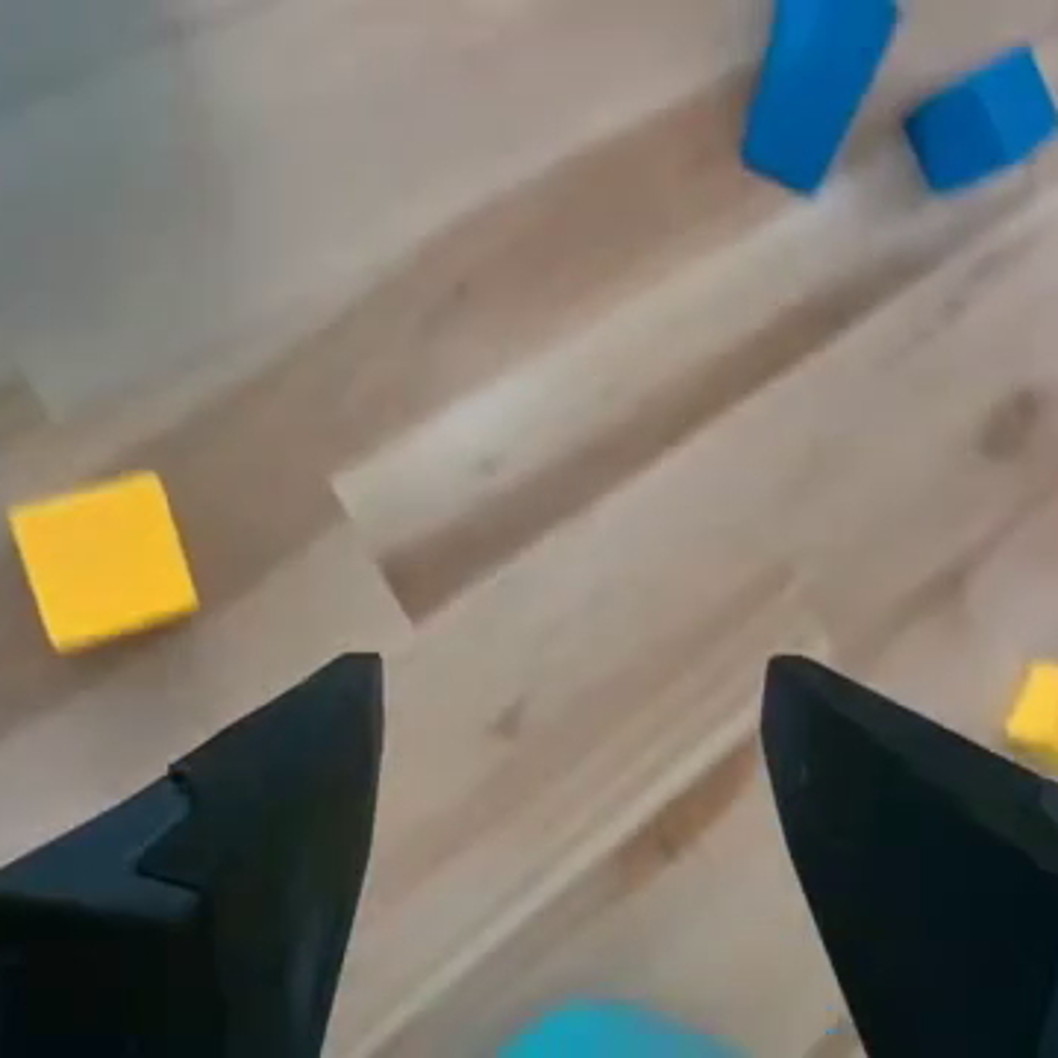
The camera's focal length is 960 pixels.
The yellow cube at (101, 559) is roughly 0.031 meters across.
